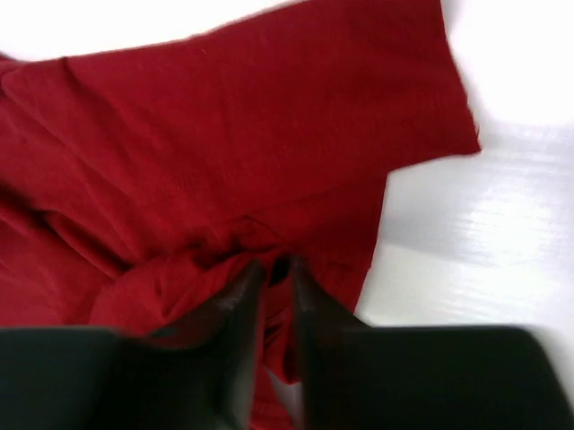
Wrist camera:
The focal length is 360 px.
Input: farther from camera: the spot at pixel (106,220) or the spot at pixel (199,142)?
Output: The spot at pixel (106,220).
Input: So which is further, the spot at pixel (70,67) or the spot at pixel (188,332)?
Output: The spot at pixel (70,67).
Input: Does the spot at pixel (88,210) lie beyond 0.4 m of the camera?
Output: No.
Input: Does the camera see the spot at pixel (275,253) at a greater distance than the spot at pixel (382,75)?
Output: Yes.
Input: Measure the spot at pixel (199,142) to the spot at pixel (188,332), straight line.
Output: About 0.111 m.
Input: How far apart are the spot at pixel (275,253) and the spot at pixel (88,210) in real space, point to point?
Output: About 0.125 m.
